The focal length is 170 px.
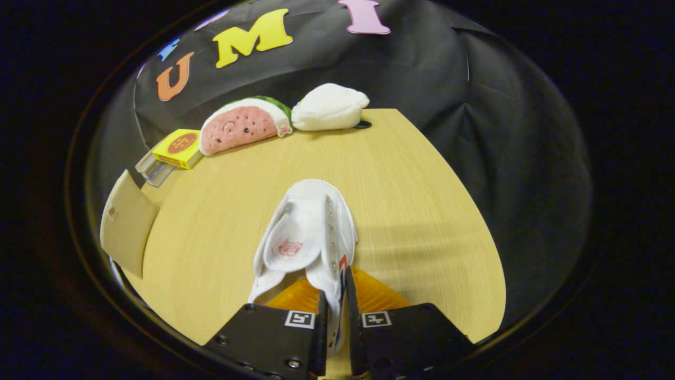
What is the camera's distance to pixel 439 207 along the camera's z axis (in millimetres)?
210

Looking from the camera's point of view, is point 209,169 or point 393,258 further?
point 209,169

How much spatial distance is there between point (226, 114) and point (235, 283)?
0.440 metres

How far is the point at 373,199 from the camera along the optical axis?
23.3 cm

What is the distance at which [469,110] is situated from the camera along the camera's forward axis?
50.2 centimetres

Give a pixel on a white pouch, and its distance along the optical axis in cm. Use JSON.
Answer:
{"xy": [329, 107], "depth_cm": 33.0}

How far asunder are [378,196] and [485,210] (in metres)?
0.717

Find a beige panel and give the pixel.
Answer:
(125, 229)

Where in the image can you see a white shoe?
(308, 235)

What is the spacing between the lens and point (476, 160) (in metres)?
0.568

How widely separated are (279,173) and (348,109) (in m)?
0.220

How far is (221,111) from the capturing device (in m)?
0.316

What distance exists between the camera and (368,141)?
0.361 m

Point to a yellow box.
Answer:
(179, 148)

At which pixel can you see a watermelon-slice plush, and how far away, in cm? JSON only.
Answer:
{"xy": [242, 124], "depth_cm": 34.5}

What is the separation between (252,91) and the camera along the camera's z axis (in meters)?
0.492

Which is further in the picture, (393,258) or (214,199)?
(214,199)

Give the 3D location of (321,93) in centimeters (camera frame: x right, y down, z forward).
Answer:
(-4.8, -26.3, 32.6)

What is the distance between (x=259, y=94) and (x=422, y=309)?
0.786 meters

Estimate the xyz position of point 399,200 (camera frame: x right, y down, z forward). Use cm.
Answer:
(7.9, 1.3, 22.7)

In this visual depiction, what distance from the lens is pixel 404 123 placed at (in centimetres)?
43.2

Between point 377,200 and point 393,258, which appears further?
point 377,200
